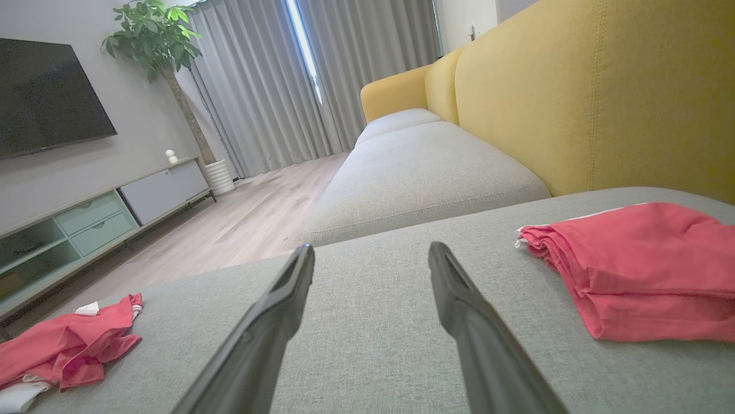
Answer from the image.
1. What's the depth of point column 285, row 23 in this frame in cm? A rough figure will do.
316
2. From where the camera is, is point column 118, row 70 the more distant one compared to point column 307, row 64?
no
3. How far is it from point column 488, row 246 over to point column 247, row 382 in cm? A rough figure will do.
31
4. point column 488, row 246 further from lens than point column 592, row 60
no
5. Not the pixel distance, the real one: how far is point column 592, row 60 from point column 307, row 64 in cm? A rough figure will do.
353
